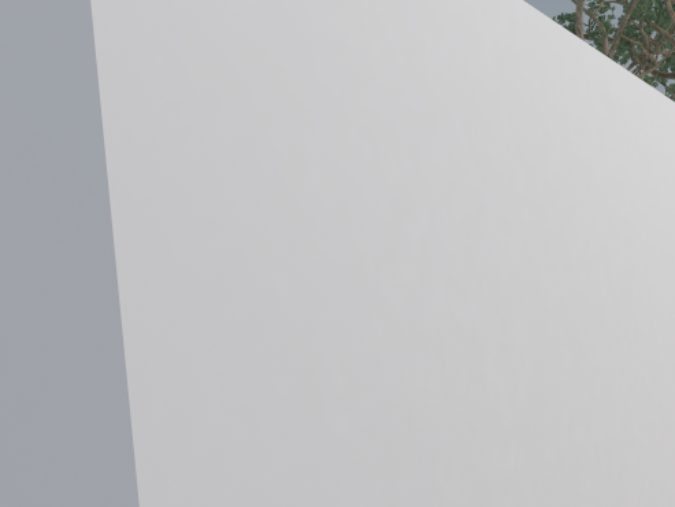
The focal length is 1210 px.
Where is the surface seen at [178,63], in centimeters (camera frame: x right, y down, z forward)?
(-31, -37, 243)

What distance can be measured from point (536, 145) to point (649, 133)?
53.6 inches

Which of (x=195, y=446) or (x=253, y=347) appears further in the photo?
(x=253, y=347)

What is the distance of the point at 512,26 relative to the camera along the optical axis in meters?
4.02

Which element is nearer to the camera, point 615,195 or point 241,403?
point 241,403

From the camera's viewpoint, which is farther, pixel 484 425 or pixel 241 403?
pixel 484 425

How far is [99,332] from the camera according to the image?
2.17m

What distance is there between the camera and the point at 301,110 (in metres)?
2.79

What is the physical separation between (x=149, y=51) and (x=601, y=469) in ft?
7.63

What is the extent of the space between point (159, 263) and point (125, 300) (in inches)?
5.0

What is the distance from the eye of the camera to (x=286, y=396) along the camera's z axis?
2.53 meters

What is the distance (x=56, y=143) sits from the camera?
226 cm

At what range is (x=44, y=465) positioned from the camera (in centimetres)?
222

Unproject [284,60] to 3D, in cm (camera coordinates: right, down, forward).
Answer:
(-12, -43, 277)

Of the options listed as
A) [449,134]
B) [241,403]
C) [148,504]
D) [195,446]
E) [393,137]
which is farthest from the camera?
[449,134]

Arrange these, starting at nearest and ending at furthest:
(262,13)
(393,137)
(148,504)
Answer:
(148,504), (262,13), (393,137)

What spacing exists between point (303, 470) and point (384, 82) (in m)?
1.12

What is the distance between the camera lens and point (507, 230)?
3.67 meters

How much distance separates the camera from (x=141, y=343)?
7.14ft

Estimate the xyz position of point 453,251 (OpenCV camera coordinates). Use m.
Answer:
(0.32, 0.00, 3.33)

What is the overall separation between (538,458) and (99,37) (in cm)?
195

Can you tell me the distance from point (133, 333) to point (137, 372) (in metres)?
0.07

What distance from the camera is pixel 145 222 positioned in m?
2.25
